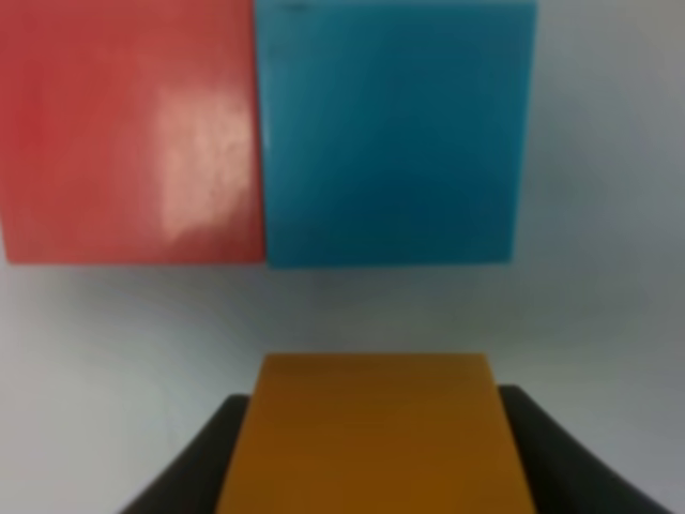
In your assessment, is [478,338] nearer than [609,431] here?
No

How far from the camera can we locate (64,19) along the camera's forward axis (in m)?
0.092

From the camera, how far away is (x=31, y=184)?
0.098 metres

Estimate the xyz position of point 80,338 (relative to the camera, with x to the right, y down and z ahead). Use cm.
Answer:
(-6.5, 2.0, 16.3)

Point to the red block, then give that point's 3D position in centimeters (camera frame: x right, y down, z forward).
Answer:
[128,129], at (-3.2, -1.9, 9.7)

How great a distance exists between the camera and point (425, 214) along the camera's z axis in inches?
3.93

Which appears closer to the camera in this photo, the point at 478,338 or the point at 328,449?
the point at 328,449

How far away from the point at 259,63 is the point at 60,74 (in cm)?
2.9

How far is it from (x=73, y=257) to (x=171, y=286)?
0.059 m

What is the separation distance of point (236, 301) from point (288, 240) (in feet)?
0.216

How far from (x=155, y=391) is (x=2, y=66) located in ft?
0.317

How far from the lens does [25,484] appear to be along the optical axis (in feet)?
0.578

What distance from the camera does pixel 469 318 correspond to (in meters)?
0.165

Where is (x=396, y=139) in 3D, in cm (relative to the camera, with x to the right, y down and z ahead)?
(0.8, -1.7, 9.6)

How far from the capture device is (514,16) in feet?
0.303

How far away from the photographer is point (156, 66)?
9.5cm

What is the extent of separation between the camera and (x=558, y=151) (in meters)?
0.151
